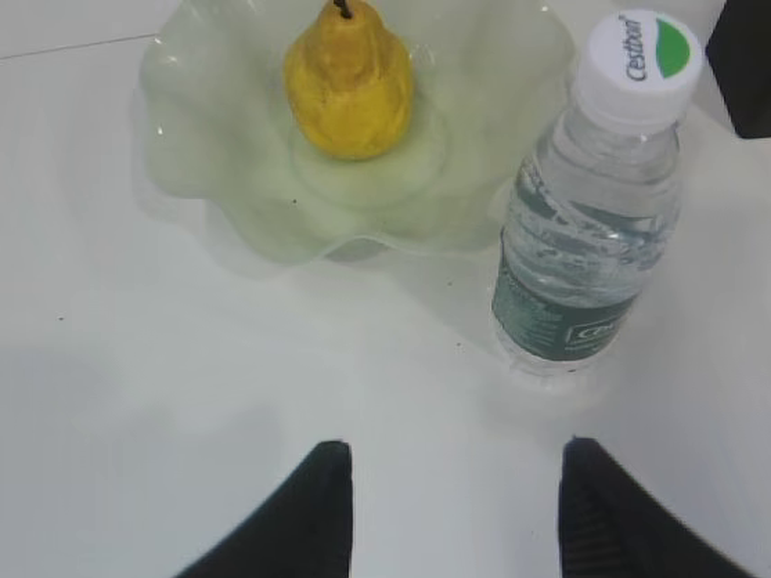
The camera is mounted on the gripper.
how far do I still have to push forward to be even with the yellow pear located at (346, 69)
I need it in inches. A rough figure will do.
about 9 in
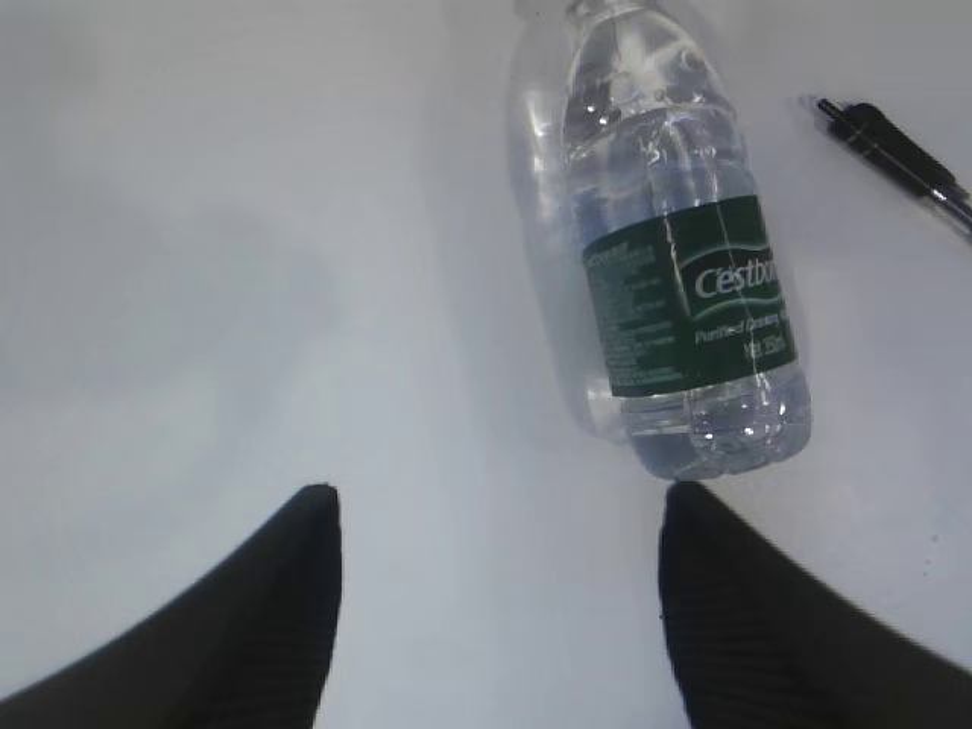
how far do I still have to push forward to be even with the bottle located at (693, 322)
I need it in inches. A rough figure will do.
about 4 in
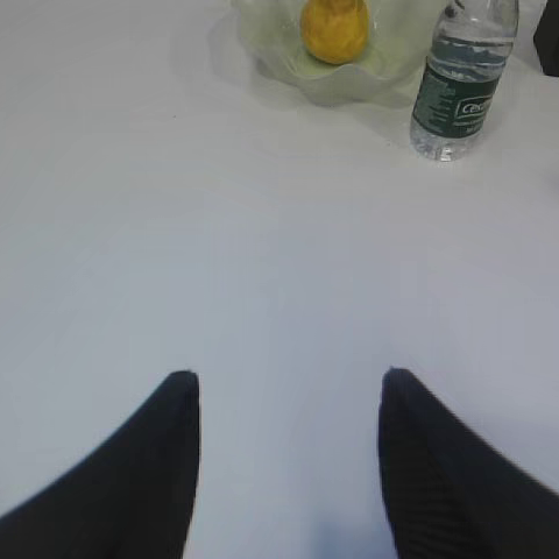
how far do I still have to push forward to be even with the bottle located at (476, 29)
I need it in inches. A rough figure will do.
about 13 in
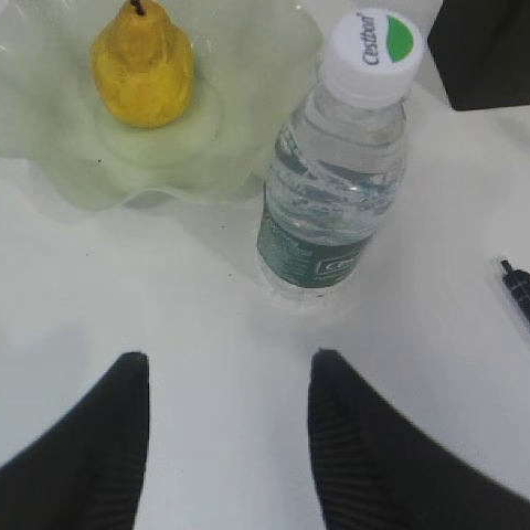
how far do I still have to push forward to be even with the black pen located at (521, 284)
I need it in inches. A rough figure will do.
about 8 in
